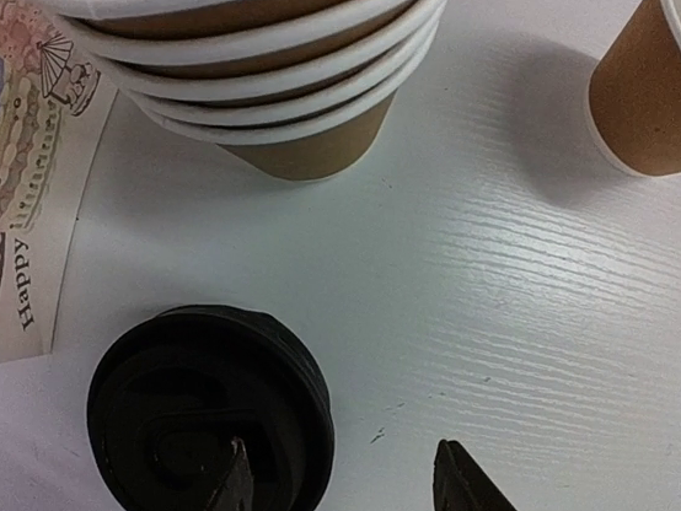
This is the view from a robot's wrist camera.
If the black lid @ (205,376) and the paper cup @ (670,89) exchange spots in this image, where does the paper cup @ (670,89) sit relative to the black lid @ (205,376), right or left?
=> Left
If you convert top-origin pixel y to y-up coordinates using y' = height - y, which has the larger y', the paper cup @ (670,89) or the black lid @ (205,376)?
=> The paper cup
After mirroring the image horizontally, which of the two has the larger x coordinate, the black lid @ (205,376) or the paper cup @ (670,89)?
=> The black lid
